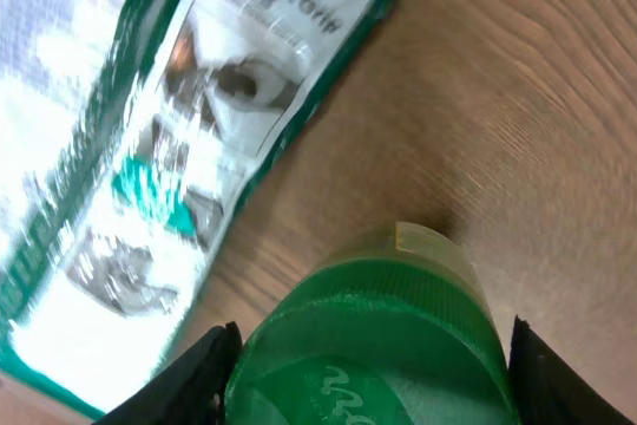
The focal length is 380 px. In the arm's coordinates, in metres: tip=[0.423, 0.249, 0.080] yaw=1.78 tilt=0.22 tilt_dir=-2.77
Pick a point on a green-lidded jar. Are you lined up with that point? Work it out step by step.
Green-lidded jar: pixel (373, 352)
Going straight down, the gripper lands at: (362, 351)
Error right in the image ~ 0.003 m
Error up in the image ~ 0.009 m
Image right, in the arm's axes = (cos(yaw), sin(yaw)) = (cos(1.78), sin(1.78)) = (-0.208, 0.978)
Image up, in the arm's axes = (-sin(yaw), cos(yaw)) = (-0.978, -0.208)
Move = error right * image right + error up * image up = 0.003 * (-0.208, 0.978) + 0.009 * (-0.978, -0.208) = (-0.009, 0.001) m
Goal = tip + move = (0.423, 0.249) + (-0.009, 0.001) = (0.414, 0.250) m
Distance to move = sqrt((-0.009)**2 + 0.001**2) = 0.009 m
Lined up (within 0.02 m)? 0.009 < 0.02, so yes
